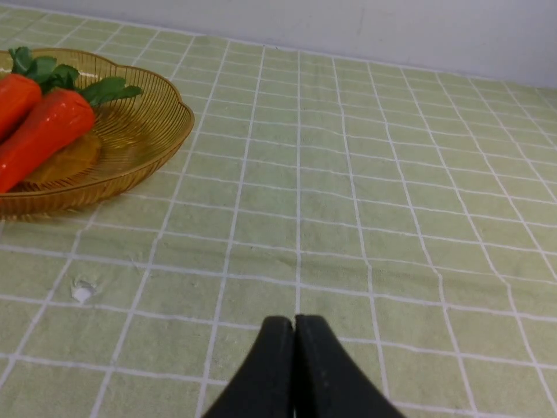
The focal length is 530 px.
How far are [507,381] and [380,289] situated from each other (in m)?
0.09

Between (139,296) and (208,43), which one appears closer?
(139,296)

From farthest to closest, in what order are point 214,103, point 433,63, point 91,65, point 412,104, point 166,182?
point 433,63 → point 412,104 → point 214,103 → point 91,65 → point 166,182

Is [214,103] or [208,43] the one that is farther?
[208,43]

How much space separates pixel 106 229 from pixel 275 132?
0.22 m

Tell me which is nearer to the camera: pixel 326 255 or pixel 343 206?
pixel 326 255

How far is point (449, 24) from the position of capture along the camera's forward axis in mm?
729

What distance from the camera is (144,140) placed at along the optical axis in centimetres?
44.9

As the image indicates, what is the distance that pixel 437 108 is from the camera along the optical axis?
63.8 cm

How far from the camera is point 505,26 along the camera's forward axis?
0.73 meters

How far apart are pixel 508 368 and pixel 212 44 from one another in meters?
0.56

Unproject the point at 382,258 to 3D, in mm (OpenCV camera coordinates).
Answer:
(74, 36, 376)

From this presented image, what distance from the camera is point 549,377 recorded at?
0.31 meters

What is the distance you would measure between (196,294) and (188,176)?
13.9 cm

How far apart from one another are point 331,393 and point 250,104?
19.98 inches

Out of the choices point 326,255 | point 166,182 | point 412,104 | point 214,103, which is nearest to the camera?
point 326,255

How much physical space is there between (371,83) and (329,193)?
0.956 feet

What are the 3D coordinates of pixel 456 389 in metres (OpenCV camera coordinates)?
(0.098, 0.099, 0.290)

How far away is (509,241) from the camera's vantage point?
420 millimetres

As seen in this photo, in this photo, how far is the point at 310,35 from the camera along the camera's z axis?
0.74 m

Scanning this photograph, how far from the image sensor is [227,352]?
0.941 ft

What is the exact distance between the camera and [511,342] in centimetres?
32.5

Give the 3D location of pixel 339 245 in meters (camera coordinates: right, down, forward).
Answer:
(0.045, 0.026, 0.382)
